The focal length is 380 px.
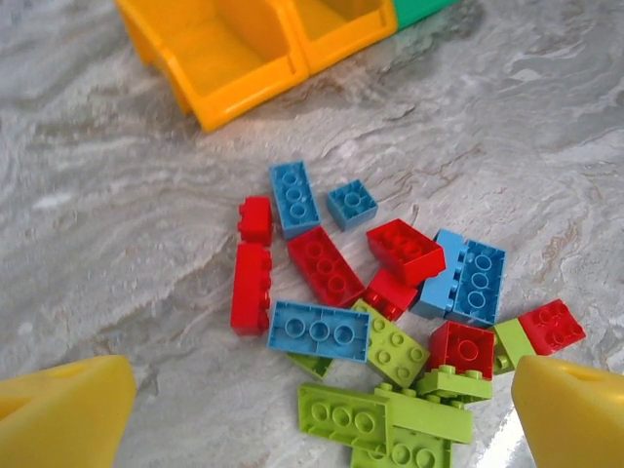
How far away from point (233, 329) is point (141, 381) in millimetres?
78

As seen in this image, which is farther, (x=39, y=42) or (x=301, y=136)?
(x=39, y=42)

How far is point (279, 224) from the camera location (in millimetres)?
333

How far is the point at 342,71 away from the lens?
1.387 ft

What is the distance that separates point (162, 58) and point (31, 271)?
0.207 m

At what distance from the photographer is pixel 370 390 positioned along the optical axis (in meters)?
0.274

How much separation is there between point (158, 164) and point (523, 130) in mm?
366

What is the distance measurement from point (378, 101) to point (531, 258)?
8.45 inches

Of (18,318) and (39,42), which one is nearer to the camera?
(18,318)

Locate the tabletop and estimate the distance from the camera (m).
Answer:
(117, 195), 0.342 m

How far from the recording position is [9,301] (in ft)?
0.971

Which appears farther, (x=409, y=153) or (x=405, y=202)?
(x=409, y=153)

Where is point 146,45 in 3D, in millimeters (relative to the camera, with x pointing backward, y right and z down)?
(-393, -176, -196)

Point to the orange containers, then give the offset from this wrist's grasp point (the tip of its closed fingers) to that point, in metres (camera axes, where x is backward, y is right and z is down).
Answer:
(224, 58), offset (-0.329, -0.103, -0.230)

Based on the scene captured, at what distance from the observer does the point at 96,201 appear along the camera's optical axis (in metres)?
0.339

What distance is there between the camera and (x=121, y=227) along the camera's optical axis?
1.076 ft

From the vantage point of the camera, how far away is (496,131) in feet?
1.278

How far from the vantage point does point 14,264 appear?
12.20 inches

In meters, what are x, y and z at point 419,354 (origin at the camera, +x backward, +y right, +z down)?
(-0.266, 0.072, 0.084)
